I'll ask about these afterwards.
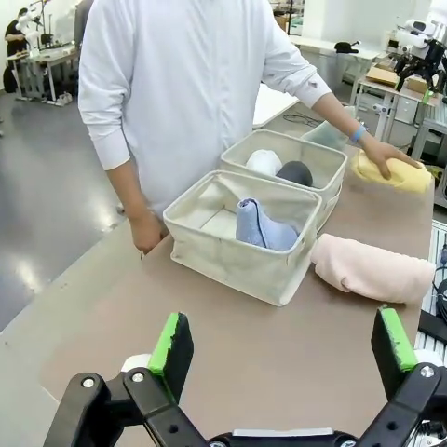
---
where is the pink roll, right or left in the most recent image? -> Right.
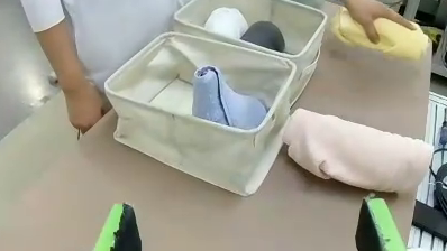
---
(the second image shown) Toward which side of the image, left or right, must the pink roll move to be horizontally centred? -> Left.
